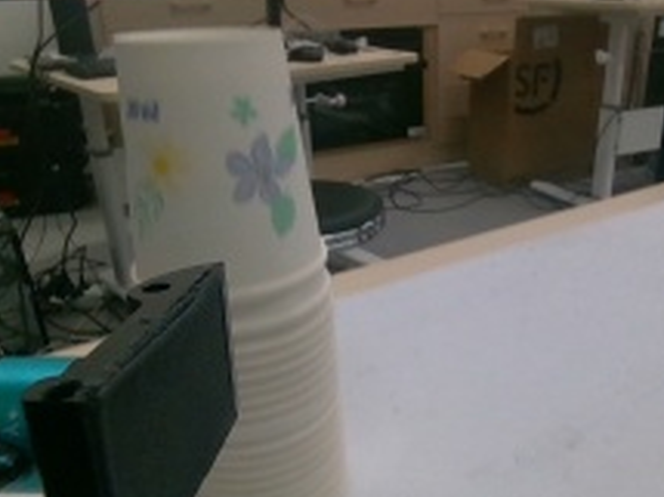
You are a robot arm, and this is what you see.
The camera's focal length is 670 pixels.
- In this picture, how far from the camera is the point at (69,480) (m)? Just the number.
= 0.07
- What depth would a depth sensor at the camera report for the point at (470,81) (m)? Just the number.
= 2.80
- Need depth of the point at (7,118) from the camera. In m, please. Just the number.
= 2.58
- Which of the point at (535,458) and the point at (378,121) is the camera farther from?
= point at (378,121)
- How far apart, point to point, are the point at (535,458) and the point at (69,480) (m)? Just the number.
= 0.28
